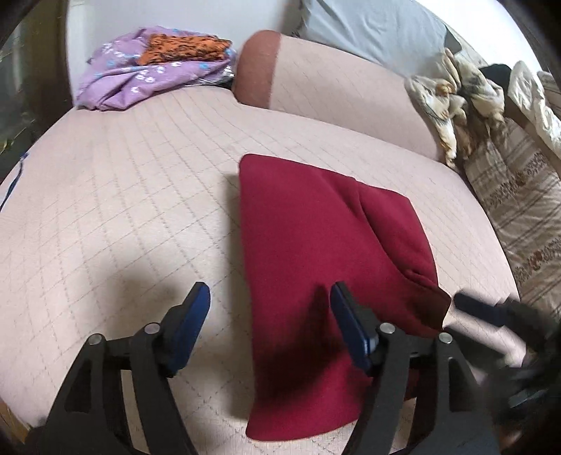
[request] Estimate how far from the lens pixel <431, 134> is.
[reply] Pixel <431, 134> sits 0.51 m from the camera.
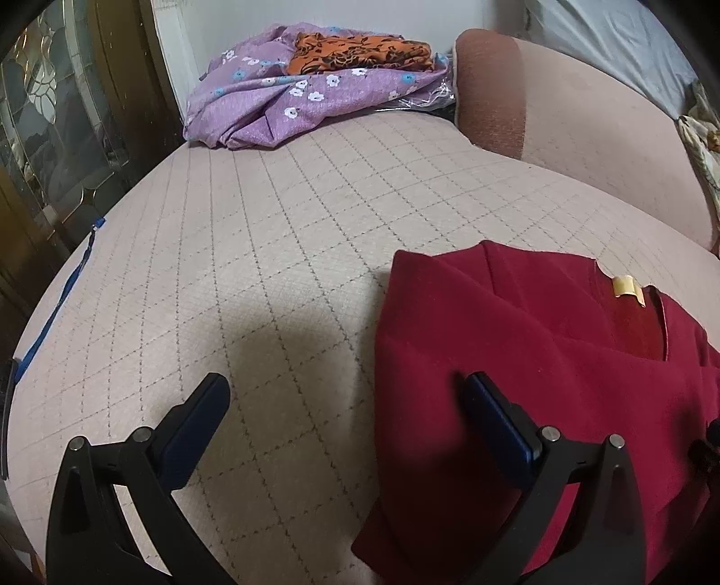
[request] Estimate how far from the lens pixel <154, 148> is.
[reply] Pixel <154, 148> sits 0.61 m from the camera.
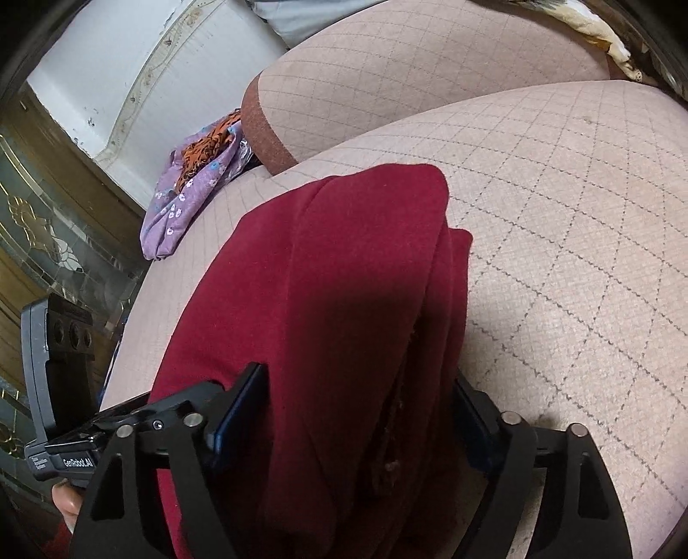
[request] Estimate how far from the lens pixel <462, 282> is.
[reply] Pixel <462, 282> sits 0.13 m from the camera.
